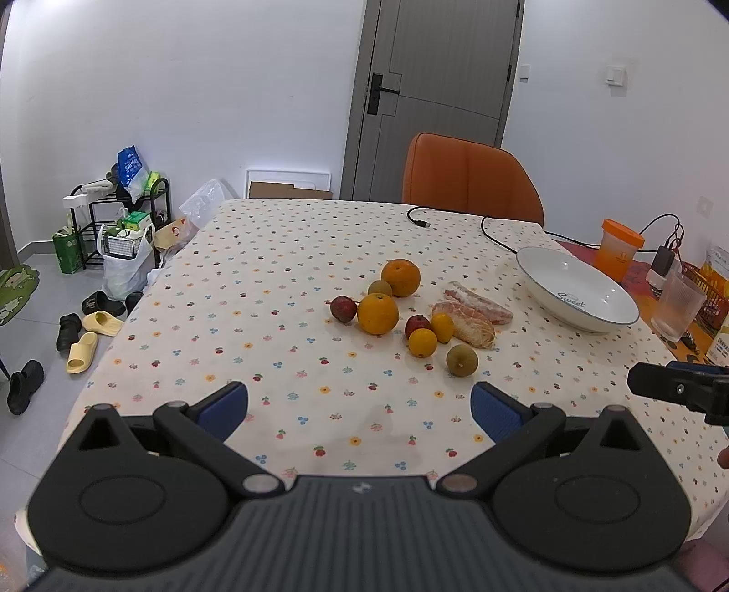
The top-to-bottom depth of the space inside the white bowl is 3.3 cm.
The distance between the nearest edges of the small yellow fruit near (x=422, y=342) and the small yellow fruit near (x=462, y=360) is 1.4 cm.
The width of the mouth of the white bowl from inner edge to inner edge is 19.1 cm.
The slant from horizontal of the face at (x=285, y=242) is 0 degrees.
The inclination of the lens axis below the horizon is 32 degrees.
